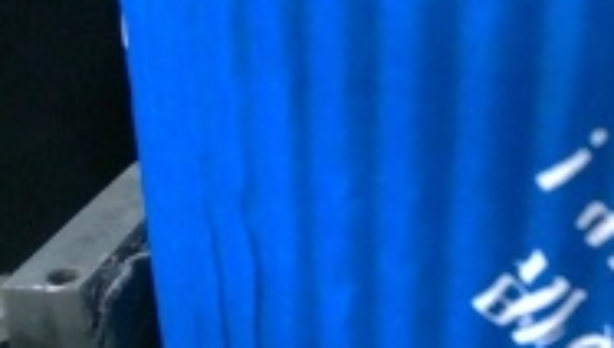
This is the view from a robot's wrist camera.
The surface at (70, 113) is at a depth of 1.33 m.
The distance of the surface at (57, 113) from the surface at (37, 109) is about 0.03 m.
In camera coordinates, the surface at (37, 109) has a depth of 1.30 m.
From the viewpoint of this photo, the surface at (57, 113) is 1.32 m away.
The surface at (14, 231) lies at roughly 1.39 m from the camera.
